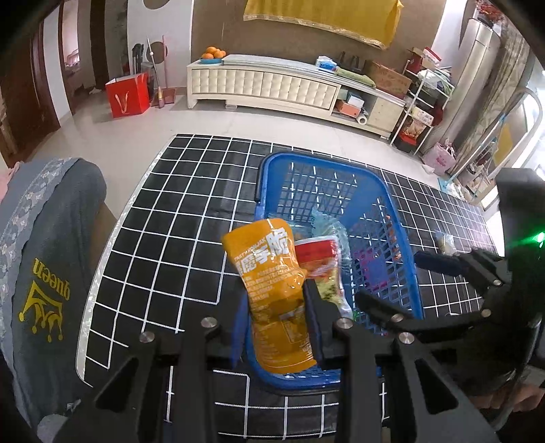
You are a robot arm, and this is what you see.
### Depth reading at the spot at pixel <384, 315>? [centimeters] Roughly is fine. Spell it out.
twelve centimetres

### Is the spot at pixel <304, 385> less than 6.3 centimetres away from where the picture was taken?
nope

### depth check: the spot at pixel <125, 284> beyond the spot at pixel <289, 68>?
nope

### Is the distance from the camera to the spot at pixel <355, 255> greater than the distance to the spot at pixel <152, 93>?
nope

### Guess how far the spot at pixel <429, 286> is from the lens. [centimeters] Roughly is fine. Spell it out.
thirty-three centimetres

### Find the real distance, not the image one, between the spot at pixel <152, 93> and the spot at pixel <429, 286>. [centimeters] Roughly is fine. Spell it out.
two hundred twenty-one centimetres

